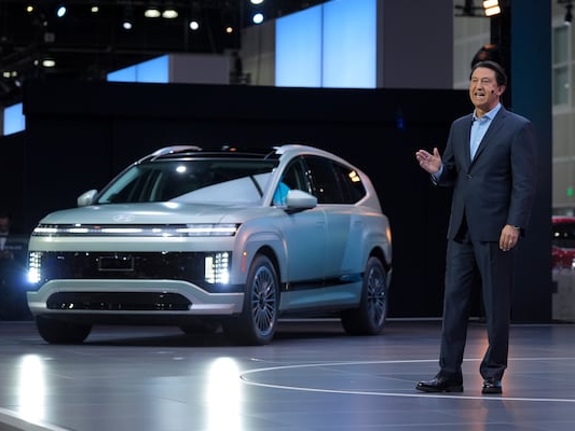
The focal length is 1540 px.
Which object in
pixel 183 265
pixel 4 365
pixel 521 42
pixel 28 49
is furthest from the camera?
pixel 28 49

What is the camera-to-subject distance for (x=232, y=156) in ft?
48.0

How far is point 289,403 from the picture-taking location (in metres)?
8.02

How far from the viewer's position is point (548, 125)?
18130 mm

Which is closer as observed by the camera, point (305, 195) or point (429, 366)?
point (429, 366)

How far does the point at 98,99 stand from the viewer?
19360 mm

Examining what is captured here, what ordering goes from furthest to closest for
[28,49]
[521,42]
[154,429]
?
[28,49] → [521,42] → [154,429]

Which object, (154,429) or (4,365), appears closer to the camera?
(154,429)

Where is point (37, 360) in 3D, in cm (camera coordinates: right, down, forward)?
(-185, 107, 1141)

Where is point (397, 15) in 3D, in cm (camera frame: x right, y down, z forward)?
(145, -263, 2032)

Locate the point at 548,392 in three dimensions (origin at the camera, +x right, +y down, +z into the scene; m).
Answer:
(1.50, 1.02, 8.85)

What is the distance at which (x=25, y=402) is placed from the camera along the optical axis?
7.99 meters

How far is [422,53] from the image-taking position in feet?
66.7

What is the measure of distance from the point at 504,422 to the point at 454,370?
1.74m

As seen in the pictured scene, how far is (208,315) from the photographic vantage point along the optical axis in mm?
12941

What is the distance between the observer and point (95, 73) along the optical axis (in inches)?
1854

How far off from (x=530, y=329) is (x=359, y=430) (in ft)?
34.7

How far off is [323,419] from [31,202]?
12.4 meters

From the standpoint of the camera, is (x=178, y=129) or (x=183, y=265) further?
(x=178, y=129)

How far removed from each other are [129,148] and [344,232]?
5.09 meters

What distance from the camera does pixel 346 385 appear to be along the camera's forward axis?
9.30m

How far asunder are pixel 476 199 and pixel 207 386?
1.91 meters

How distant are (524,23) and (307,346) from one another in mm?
6257
